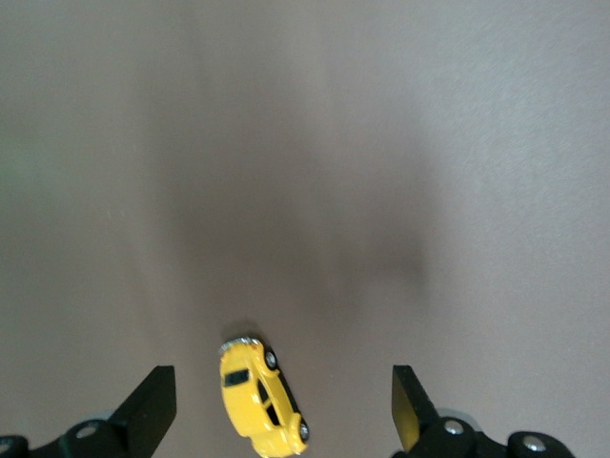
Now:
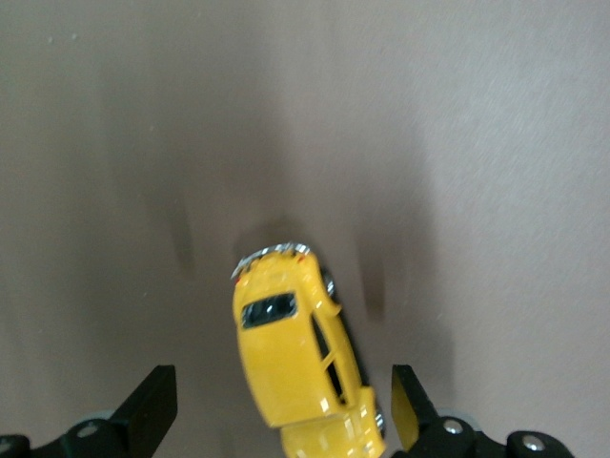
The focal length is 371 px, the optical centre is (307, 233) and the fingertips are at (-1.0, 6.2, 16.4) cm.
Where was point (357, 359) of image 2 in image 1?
[290, 397]
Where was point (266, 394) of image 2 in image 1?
[237, 421]
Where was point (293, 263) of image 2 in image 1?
[249, 350]
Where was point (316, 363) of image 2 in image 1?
[260, 406]
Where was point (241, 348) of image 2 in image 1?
[224, 396]
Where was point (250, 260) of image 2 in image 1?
[228, 345]
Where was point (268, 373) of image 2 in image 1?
[237, 411]
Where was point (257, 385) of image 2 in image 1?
[233, 417]
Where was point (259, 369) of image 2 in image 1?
[233, 409]
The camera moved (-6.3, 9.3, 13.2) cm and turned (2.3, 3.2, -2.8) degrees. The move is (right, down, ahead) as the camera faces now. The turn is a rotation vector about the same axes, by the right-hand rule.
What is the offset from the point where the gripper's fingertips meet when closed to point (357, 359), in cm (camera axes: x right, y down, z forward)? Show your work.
Match in image 1: (290, 397)
Lens distortion: small
With the camera's turn undone = (290, 397) rotated by (-2.3, -3.2, 2.8) degrees = (260, 414)
Disparity in x = 260 - 357 = -97 px
Pixels from centre = 260 - 307 = -47 px
Depth = (focal length * move right - pixels from centre * move ahead) / disparity = (371 * (-6.3) - (-47) * 13.2) / (-97) = (-2337.3 - (-620.4)) / (-97) = -1716.9 / (-97) = 17.7 cm
Right of the camera = (x - centre x) * depth / focal length = (357 - 307) * 17.7 / 371 = 2.4 cm
Down from the camera = (y - centre y) * depth / focal length = (359 - 233) * 17.7 / 371 = 6.0 cm
From the fingertips = (right, down, depth) - fingertips = (2.4, 6.0, 17.7) - (-1.0, 6.2, 16.4) = (3.4, -0.2, 1.3) cm
If I closed now, would that point be between the fingertips? maybe
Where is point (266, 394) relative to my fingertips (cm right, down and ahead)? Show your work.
Match in image 1: (237, 421)
Lens distortion: small
With the camera's turn undone = (237, 421) rotated by (-2.3, -3.2, 2.8) degrees = (204, 438)
Disparity in x = 204 - 266 = -62 px
Pixels from centre = 204 - 307 = -103 px
Depth = (focal length * move right - pixels from centre * move ahead) / disparity = (371 * (-6.3) - (-103) * 13.2) / (-62) = (-2337.3 - (-1359.6)) / (-62) = -977.7 / (-62) = 15.8 cm
Right of the camera = (x - centre x) * depth / focal length = (266 - 307) * 15.8 / 371 = -1.7 cm
Down from the camera = (y - centre y) * depth / focal length = (394 - 233) * 15.8 / 371 = 6.9 cm
From the fingertips = (right, down, depth) - fingertips = (-1.7, 6.9, 15.8) - (-1.0, 6.2, 16.4) = (-0.7, 0.7, -0.6) cm
If I closed now, would that point be between the fingertips? yes
